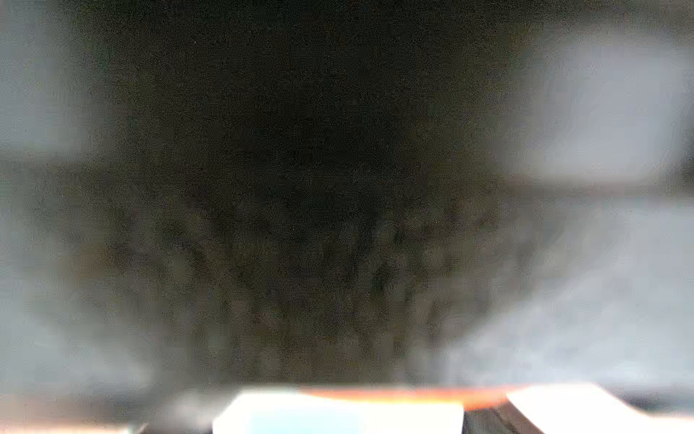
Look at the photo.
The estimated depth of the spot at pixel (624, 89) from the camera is 2.5 centimeters.
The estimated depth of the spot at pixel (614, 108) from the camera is 2.6 centimeters.
